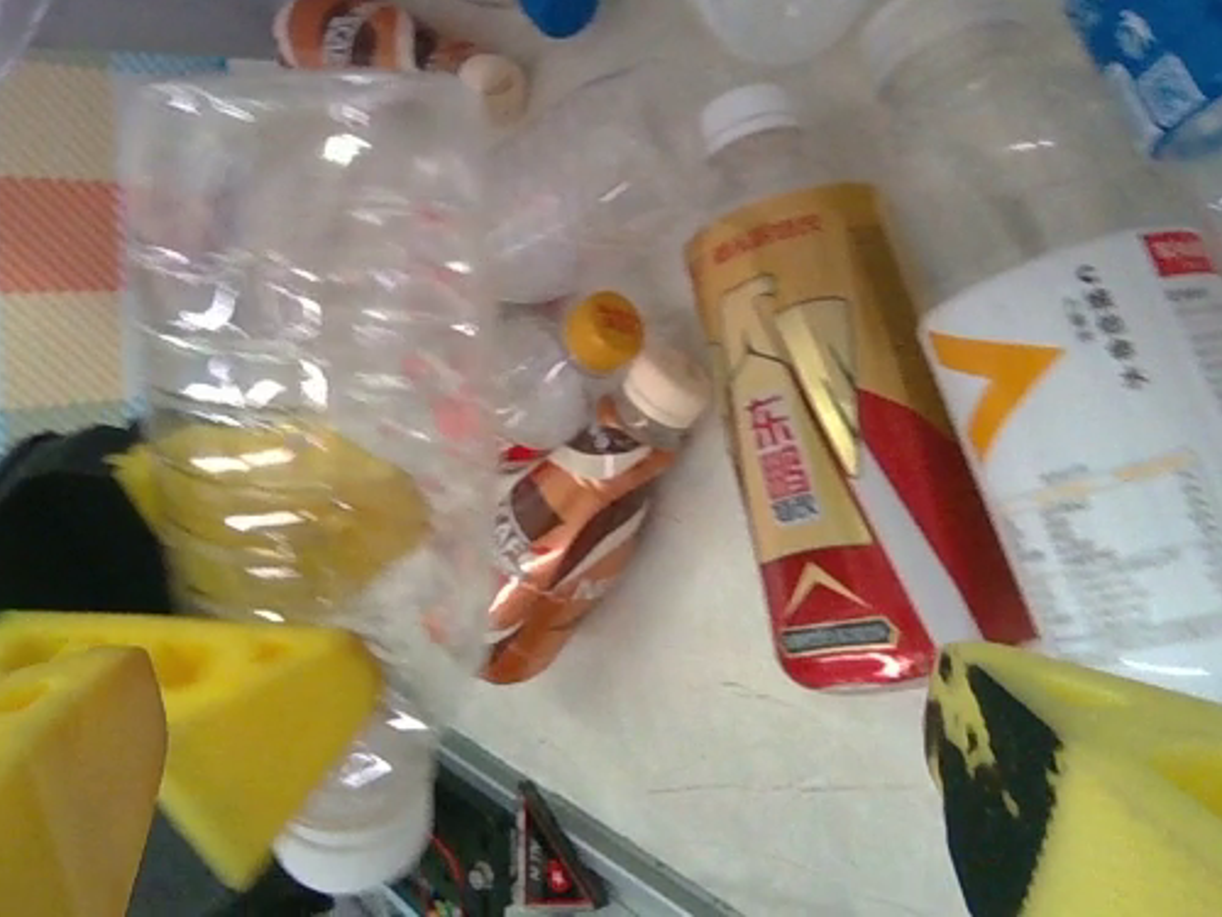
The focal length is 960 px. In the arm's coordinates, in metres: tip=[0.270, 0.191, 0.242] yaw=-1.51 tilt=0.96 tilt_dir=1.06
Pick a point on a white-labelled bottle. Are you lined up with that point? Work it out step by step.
White-labelled bottle: pixel (1132, 441)
Where the gripper would land, going straight down: (1162, 493)
Offset right in the picture ≈ -0.005 m
Offset up in the picture ≈ 0.010 m
Picture right, in the arm's axes = (cos(yaw), sin(yaw)) = (cos(-1.51), sin(-1.51)) = (0.061, -0.998)
Picture up, in the arm's axes = (-sin(yaw), cos(yaw)) = (0.998, 0.061)
Move = offset right × picture right + offset up × picture up = -0.005 × (0.061, -0.998) + 0.010 × (0.998, 0.061) = (0.010, 0.006) m
New position = tip + move = (0.270, 0.191) + (0.010, 0.006) = (0.280, 0.197) m
Length of the move = √(0.010² + 0.006²) = 0.012 m
Lined up (within 0.02 m)? 0.012 < 0.02, so yes
